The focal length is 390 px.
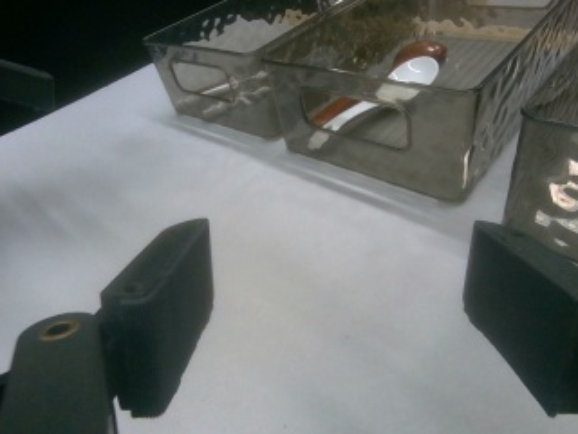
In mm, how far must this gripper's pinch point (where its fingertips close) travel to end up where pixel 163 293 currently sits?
56

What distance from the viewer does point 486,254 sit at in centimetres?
8.4

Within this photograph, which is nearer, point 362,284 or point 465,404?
point 465,404

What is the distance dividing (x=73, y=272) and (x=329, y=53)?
0.261 metres

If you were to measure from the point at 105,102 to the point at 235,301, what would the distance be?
1.230 ft

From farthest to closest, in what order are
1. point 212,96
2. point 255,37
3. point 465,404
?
point 255,37
point 212,96
point 465,404

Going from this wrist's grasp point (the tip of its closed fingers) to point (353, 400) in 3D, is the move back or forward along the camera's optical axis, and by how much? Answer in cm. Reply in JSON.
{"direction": "forward", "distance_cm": 5.8}

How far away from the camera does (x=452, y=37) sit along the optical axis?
42.0 centimetres

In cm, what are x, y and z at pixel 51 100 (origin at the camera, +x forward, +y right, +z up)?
(27.9, -16.6, 8.1)

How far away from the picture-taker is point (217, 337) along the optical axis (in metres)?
0.208

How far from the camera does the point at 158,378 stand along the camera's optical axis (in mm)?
67

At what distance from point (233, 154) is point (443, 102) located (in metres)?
0.188

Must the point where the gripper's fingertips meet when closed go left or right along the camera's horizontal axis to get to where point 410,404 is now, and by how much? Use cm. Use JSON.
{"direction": "right", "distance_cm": 3.9}

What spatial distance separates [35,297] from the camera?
0.260 m

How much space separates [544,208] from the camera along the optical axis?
186mm

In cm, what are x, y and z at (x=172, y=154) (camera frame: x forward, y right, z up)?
(35.9, -10.5, 5.6)

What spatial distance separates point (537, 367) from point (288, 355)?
0.135 metres

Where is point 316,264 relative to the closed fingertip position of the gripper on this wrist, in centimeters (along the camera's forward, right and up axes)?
(11.8, 0.4, -2.1)

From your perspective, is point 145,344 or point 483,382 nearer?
point 145,344

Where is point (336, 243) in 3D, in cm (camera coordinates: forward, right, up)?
(23.9, 2.9, -1.6)

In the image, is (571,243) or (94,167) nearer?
(571,243)

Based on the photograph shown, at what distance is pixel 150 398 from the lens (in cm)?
6.8

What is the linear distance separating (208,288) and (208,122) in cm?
32.1

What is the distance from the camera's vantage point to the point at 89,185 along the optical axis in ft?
1.144

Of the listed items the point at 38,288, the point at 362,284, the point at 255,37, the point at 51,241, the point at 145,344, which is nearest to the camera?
the point at 145,344

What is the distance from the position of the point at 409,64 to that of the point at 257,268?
0.757ft

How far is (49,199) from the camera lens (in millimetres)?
343
